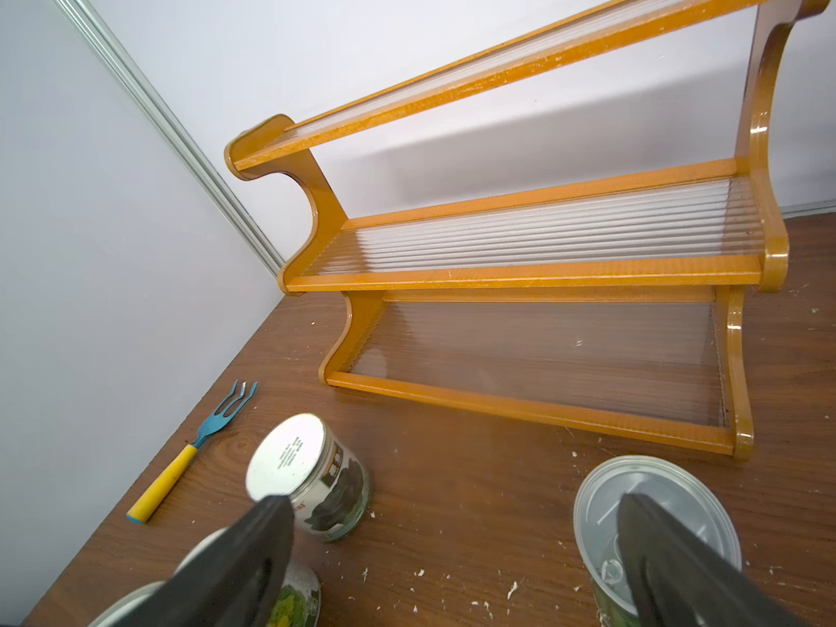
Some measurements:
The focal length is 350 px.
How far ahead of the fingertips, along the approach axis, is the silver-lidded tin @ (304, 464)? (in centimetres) Around 17.0 cm forward.
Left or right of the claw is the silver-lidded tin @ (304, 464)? Hmm, left.
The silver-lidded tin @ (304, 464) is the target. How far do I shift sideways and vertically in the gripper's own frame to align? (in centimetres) It's 12.7 cm left and 17.3 cm down.
